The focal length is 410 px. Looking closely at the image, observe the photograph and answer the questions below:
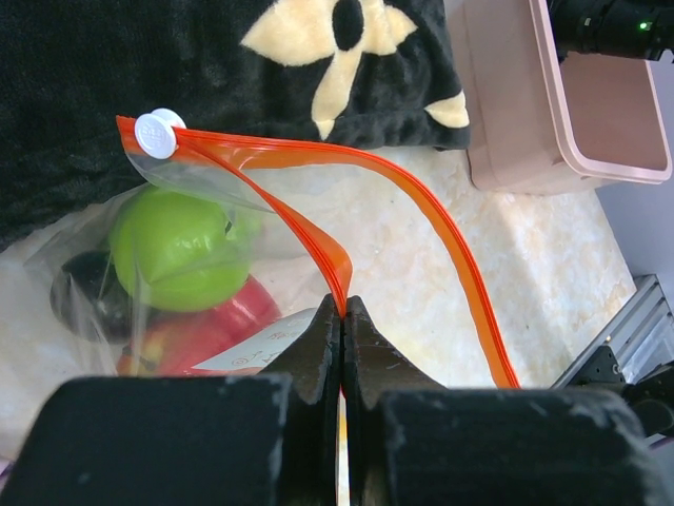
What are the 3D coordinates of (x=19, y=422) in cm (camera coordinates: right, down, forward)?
(-21.2, 11.1, 26.8)

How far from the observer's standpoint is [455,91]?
388mm

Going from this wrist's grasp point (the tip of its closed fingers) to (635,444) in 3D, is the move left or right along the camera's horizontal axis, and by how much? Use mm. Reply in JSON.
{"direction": "right", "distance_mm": 21}

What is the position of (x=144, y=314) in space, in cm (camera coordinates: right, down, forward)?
(-13.7, 4.2, 28.5)

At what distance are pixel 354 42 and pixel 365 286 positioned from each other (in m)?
0.23

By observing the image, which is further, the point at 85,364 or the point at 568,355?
the point at 568,355

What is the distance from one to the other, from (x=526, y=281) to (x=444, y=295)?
147 millimetres

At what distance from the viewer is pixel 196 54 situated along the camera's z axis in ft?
0.70

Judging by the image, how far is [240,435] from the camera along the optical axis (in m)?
0.03

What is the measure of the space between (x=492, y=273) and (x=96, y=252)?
1.399 feet

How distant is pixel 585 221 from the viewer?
63.7 cm

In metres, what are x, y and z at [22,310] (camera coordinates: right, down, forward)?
(-0.219, 0.039, 0.278)

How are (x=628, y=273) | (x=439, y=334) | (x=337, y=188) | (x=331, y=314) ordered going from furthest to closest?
1. (x=628, y=273)
2. (x=439, y=334)
3. (x=337, y=188)
4. (x=331, y=314)

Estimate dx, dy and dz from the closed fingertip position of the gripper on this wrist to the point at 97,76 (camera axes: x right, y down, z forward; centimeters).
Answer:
(-11.4, -10.1, 3.9)

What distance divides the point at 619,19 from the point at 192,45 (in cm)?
42.1

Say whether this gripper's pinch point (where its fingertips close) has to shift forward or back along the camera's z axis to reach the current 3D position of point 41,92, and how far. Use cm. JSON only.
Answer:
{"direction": "forward", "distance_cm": 2.6}

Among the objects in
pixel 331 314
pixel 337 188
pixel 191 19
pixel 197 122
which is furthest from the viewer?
pixel 337 188

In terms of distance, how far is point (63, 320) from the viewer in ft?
0.95

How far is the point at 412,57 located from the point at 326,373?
317 millimetres

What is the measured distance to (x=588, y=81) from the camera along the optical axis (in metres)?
0.57

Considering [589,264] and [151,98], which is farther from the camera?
[589,264]

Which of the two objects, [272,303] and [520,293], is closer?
[272,303]

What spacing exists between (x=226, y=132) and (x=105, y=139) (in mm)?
86

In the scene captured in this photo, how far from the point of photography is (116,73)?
19.3 cm

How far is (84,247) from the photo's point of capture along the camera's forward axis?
0.30m

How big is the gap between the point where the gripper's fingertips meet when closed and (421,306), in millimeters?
315

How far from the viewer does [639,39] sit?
0.40m
